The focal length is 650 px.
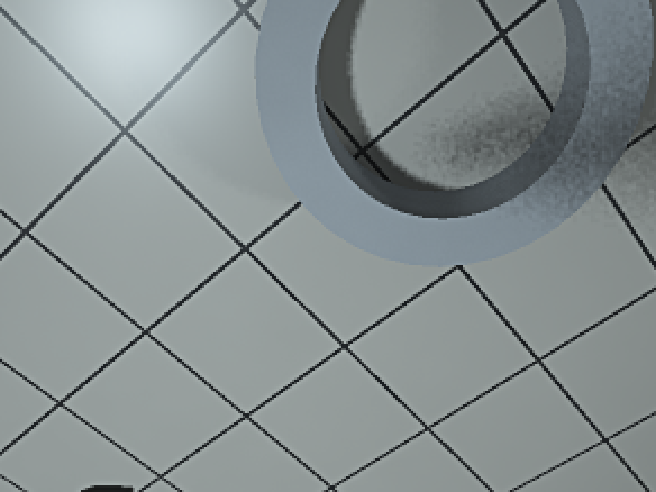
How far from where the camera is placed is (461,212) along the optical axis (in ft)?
0.678

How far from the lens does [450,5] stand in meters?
0.202

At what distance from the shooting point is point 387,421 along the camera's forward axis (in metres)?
0.268

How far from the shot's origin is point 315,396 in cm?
26.4

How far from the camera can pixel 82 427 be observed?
0.904 feet

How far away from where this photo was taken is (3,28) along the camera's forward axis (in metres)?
0.211

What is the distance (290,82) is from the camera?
0.189 meters

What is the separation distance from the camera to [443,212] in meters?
0.208
